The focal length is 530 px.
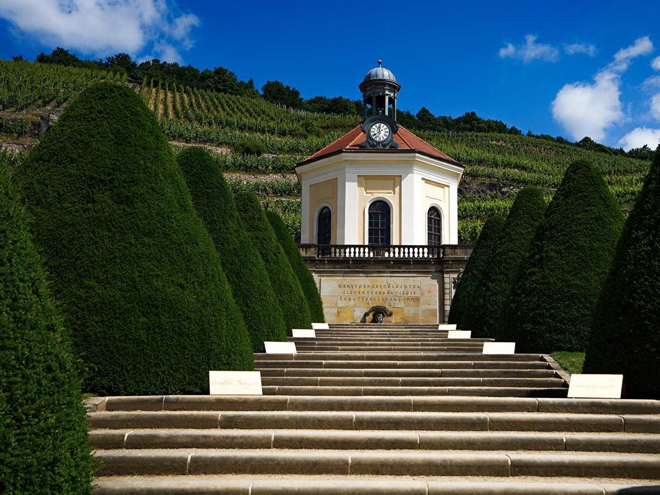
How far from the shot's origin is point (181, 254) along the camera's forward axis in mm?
8248

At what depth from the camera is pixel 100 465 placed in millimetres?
5079

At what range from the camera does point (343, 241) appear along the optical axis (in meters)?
29.0

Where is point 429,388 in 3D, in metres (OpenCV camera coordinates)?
(1.65, 2.31, 8.71)

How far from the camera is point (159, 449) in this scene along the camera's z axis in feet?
21.7

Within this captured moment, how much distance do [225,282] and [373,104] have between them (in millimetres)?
25843

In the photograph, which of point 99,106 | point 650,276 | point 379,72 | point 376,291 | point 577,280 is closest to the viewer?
point 650,276

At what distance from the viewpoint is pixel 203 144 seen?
68.3 m

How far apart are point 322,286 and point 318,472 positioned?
19.4 meters

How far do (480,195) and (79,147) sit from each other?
180 feet

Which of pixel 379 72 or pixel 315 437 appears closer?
pixel 315 437

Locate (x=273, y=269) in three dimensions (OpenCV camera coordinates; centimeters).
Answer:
(-147, 59, 1422)

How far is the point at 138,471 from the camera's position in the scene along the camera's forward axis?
609 centimetres

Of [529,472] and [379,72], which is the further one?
[379,72]

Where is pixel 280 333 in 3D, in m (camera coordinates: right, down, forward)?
(-1.13, 2.00, 12.58)

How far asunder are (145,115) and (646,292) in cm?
823

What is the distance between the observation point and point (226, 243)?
11.3m

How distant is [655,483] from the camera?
220 inches

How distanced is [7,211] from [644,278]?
25.3ft

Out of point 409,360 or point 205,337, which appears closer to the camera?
point 205,337

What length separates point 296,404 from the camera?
767cm

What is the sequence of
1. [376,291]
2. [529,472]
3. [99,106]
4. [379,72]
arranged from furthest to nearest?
[379,72], [376,291], [99,106], [529,472]

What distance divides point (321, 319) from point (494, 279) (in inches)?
295
